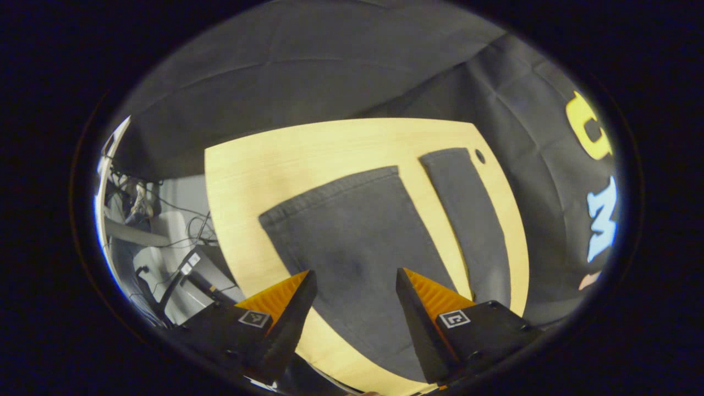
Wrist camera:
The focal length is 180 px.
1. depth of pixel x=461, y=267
29.0 cm
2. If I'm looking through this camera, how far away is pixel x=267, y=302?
8.1 cm
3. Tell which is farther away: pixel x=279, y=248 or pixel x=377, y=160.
pixel x=377, y=160
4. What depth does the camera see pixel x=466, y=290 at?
28.0 cm
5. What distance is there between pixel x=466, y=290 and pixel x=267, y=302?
39.3 cm
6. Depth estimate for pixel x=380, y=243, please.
25.4 cm
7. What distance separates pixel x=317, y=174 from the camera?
25.3 cm
